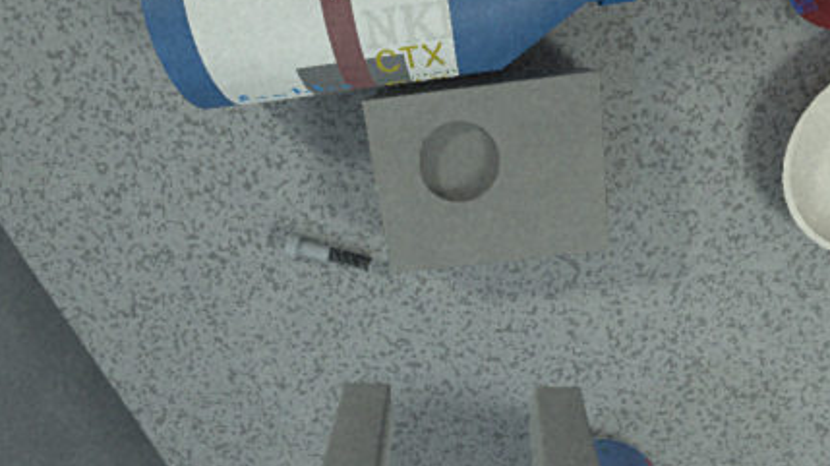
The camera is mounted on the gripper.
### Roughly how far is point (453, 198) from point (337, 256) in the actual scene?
About 7 centimetres.

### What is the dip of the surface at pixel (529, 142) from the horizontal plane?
About 0°.

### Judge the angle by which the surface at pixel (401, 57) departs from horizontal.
About 46°.

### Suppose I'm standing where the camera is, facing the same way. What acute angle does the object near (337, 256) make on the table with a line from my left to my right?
About 13°.

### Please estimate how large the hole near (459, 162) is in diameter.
About 3 centimetres.

